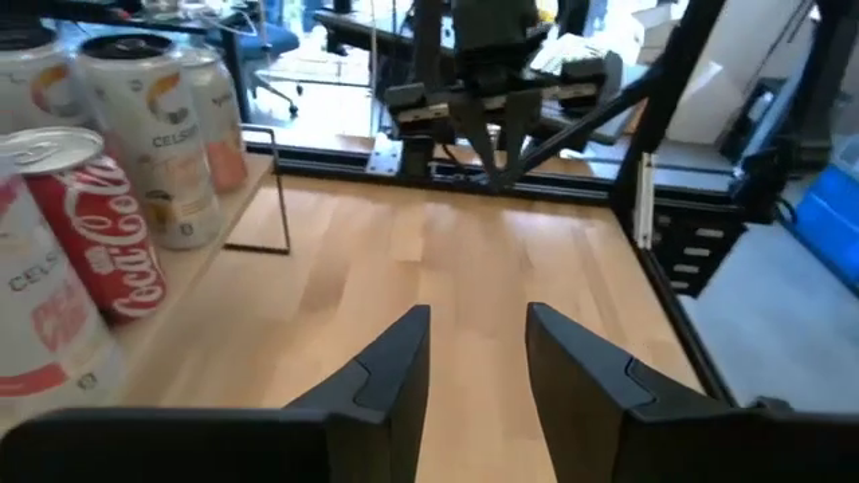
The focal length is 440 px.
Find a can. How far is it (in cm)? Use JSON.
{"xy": [78, 185], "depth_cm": 23.2}
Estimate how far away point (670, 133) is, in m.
3.232
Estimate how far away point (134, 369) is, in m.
0.276
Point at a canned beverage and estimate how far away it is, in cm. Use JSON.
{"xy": [129, 62], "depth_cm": 26.9}
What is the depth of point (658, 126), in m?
0.666
